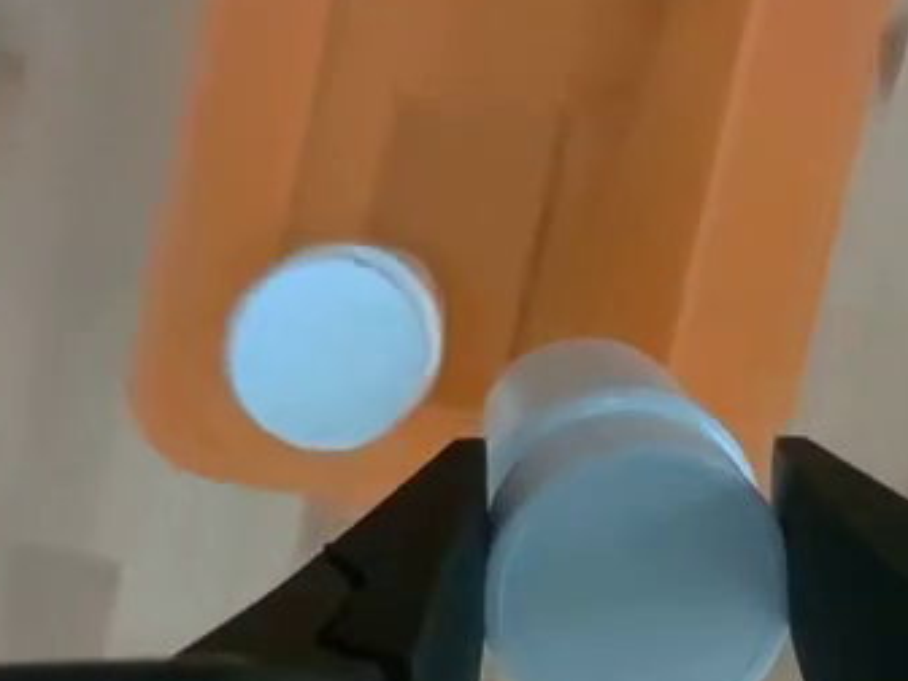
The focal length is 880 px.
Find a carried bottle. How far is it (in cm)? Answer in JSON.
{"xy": [625, 574], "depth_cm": 9.2}
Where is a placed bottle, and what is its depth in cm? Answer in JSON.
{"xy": [333, 344], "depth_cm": 15.7}
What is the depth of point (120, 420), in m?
0.227
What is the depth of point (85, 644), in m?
0.232
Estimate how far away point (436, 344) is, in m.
0.161
